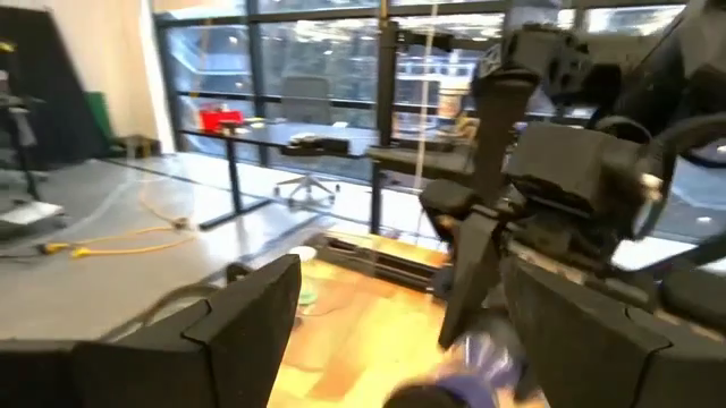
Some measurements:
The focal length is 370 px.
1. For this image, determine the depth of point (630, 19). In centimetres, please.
about 256.8 centimetres
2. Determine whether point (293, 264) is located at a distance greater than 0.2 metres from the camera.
no
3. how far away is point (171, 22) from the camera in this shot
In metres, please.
about 4.433 metres
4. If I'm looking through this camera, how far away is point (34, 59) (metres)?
about 3.902 metres
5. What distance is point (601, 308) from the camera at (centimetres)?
about 7.2 centimetres
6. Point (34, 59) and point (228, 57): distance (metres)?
about 1.993 metres
